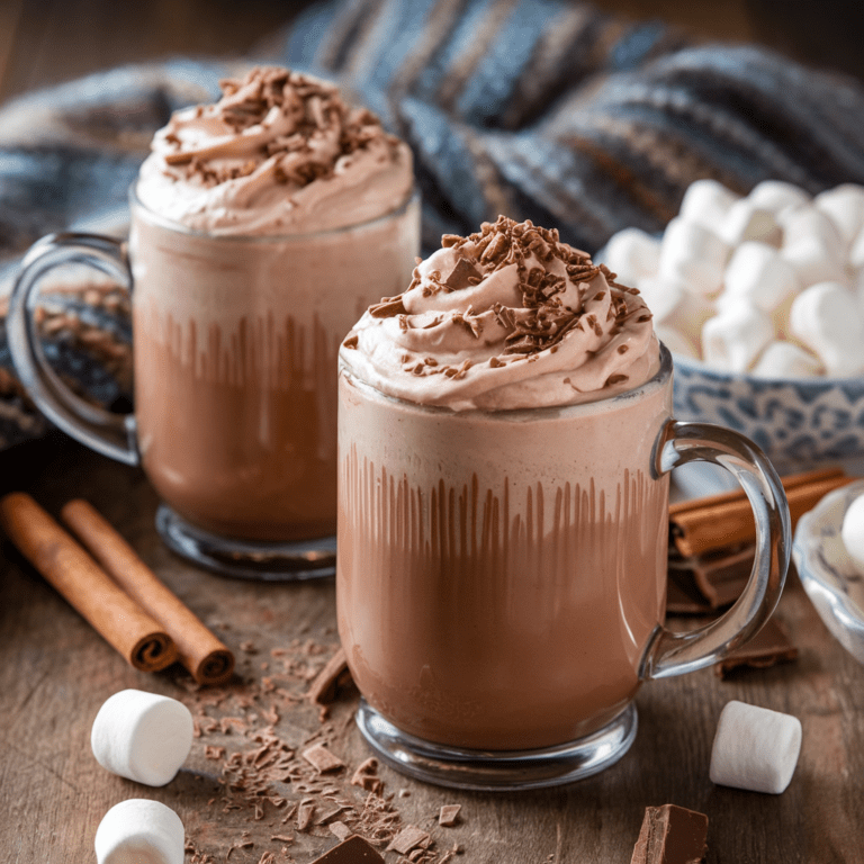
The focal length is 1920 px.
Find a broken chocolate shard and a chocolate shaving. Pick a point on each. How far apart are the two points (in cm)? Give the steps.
Broken chocolate shard: pixel (761, 650), depth ≈ 52.5 cm
Chocolate shaving: pixel (330, 678), depth ≈ 51.3 cm
Offset in the image plane ≈ 11.7 cm
Depth offset = 52.5 - 51.3 = 1.2 cm
Total distance = √(offset in the image plane² + depth offset²) = √(11.7² + 1.2²) = 11.8 cm
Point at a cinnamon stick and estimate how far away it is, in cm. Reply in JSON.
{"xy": [150, 593], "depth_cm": 55.2}
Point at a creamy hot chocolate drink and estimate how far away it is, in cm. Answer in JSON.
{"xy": [500, 492], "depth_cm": 44.2}
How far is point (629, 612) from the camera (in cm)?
46.5
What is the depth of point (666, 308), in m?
0.62
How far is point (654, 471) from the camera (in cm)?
45.9
